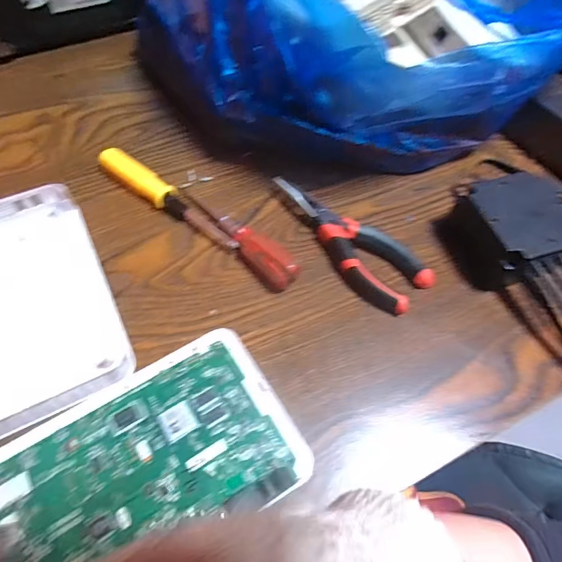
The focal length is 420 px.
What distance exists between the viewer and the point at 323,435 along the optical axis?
282 millimetres

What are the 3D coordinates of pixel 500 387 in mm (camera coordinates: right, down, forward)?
(162, 79, 308)

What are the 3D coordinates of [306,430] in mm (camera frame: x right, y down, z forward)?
(17, 101, 282)

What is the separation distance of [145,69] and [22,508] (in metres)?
0.42

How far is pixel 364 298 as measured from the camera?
337 millimetres

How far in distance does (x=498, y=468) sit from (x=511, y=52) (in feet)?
1.41

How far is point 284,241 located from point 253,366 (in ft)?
0.39

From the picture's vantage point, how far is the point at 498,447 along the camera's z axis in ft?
1.62

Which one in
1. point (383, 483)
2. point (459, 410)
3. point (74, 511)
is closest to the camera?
point (74, 511)

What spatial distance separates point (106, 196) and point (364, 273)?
0.779ft

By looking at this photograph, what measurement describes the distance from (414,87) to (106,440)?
0.32 meters

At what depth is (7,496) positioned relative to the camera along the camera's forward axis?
24.5cm

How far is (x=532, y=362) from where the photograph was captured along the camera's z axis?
31.9 cm

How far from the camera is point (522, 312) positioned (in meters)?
0.34

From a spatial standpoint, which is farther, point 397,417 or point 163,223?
point 163,223

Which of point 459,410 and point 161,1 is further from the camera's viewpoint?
point 161,1

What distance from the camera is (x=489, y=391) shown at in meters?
0.31

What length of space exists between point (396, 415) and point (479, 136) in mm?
281

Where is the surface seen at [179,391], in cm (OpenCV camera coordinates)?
(-6.8, 7.4, 28.2)

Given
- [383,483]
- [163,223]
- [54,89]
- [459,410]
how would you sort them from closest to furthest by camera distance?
[383,483], [459,410], [163,223], [54,89]

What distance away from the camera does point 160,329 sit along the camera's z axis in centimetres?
31.4

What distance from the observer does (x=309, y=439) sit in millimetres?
279

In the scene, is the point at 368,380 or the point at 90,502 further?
the point at 368,380
